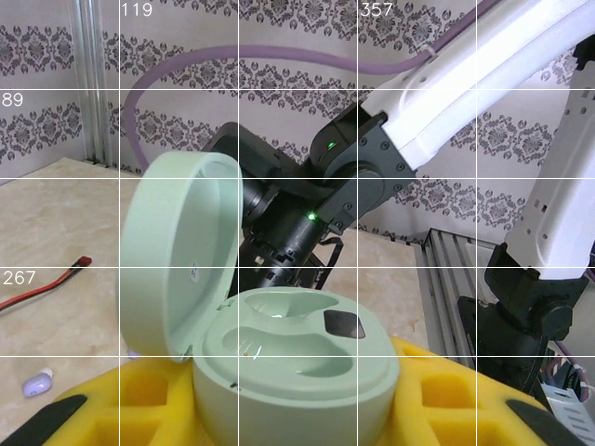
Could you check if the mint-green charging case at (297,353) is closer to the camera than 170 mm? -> Yes.
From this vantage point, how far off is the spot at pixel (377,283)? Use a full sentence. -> From the viewpoint of this photo, the spot at pixel (377,283) is 548 mm away.
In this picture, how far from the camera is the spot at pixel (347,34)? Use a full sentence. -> The depth of the spot at pixel (347,34) is 604 mm.
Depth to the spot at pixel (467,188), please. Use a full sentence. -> The distance from the camera to the spot at pixel (467,188) comes out to 678 mm.
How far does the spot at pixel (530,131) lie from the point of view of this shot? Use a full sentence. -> The distance from the camera to the spot at pixel (530,131) is 610 mm.
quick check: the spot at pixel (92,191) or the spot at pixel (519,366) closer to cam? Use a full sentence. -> Weighing the spot at pixel (92,191) against the spot at pixel (519,366) for camera distance, the nearer is the spot at pixel (519,366).
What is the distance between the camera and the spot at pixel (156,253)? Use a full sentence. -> The camera depth at the spot at pixel (156,253) is 54 mm.
